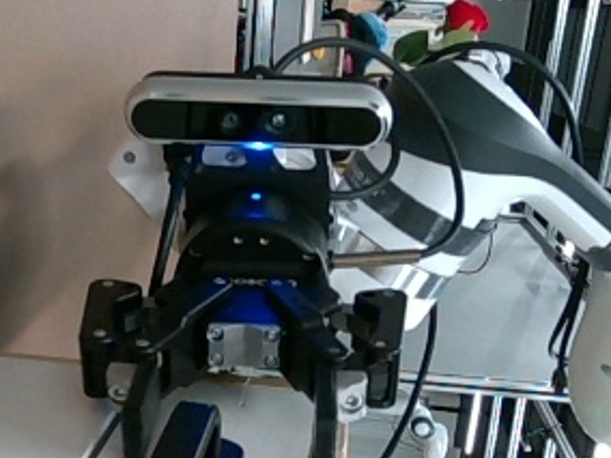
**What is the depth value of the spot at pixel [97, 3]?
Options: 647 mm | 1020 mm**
647 mm

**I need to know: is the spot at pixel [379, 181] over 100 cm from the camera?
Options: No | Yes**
No

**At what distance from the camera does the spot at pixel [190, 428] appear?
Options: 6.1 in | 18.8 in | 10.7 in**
10.7 in

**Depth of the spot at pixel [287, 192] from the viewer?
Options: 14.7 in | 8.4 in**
14.7 in

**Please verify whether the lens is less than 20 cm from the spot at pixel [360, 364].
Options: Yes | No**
No

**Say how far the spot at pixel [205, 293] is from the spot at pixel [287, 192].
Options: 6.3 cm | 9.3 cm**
6.3 cm

